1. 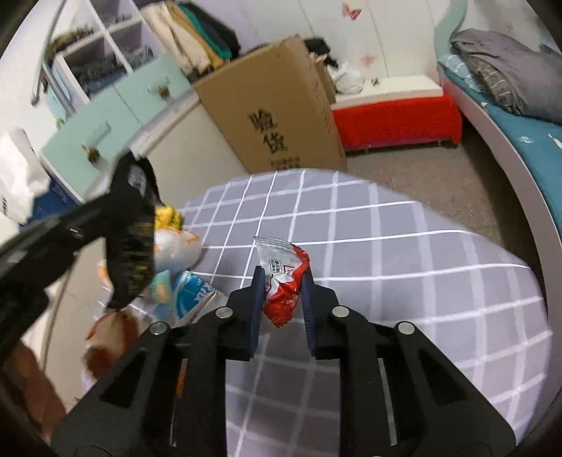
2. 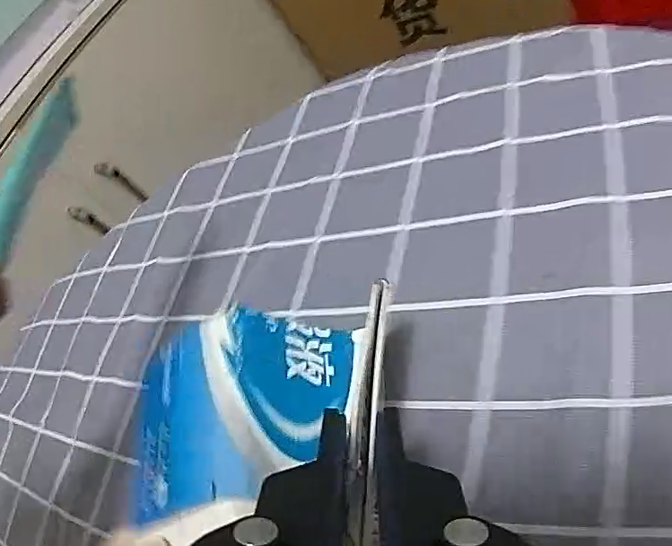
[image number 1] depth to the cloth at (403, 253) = 0.139 m
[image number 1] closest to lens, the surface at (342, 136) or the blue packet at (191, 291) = the blue packet at (191, 291)
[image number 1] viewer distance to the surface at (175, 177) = 0.768 m
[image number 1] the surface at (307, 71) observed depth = 0.723 m
